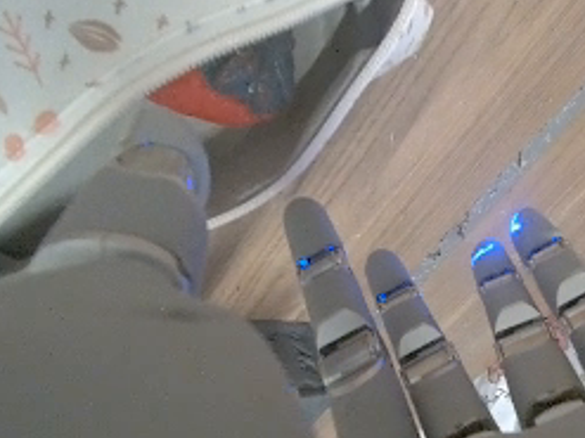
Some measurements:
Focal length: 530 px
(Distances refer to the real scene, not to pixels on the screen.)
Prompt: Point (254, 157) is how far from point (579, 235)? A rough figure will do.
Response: 13 inches.

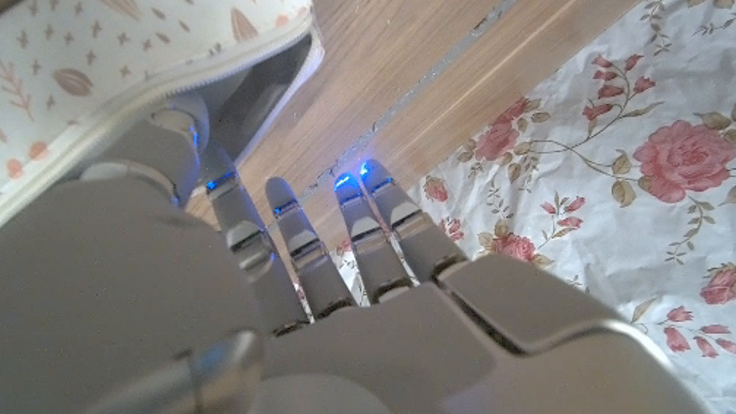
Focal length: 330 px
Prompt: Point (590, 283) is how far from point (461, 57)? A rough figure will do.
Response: 12 inches.

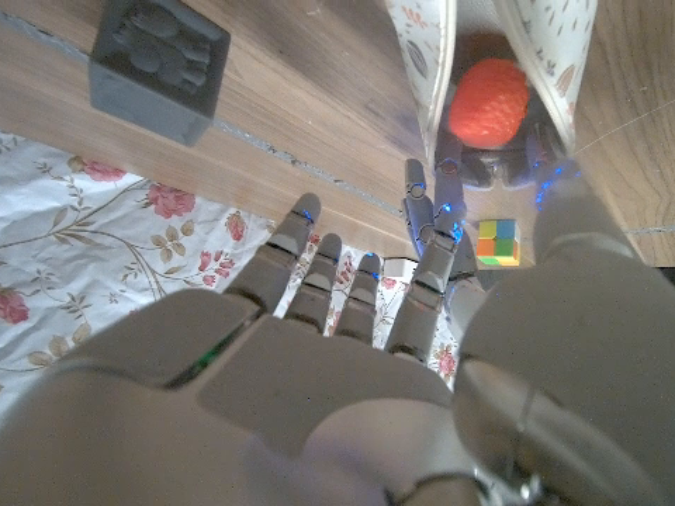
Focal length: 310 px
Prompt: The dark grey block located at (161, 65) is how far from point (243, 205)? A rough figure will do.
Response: 15 inches.

